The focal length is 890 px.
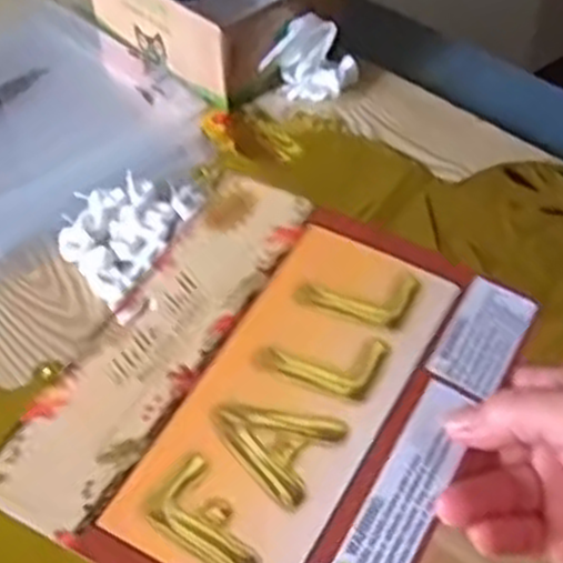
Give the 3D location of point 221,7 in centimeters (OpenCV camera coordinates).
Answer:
(-4.6, -21.1, 68.3)

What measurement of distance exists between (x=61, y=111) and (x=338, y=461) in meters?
0.44

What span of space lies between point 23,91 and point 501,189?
0.38 metres

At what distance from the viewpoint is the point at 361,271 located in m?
0.39

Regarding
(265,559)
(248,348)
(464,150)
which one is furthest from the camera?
(464,150)

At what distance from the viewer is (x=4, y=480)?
0.33 m

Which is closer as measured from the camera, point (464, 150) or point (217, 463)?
point (217, 463)

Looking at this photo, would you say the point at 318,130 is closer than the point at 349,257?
No

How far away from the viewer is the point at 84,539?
318 millimetres

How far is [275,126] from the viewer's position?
65.2 cm

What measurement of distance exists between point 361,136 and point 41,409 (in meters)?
0.37

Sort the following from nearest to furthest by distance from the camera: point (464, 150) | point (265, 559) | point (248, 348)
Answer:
point (265, 559)
point (248, 348)
point (464, 150)

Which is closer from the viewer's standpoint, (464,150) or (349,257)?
(349,257)

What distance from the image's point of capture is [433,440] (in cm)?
34.2

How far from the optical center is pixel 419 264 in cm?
40.0

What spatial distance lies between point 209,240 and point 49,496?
13.9 centimetres

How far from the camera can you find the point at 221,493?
32.9 centimetres

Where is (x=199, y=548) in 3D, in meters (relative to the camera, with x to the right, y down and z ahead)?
(-0.029, 0.095, 0.315)

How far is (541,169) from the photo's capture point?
605mm

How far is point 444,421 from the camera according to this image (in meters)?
0.35

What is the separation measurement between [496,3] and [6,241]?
1310mm

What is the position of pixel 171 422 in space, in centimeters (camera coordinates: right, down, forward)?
(-4.4, 5.6, 35.0)

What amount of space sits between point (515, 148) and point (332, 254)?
27.6 centimetres
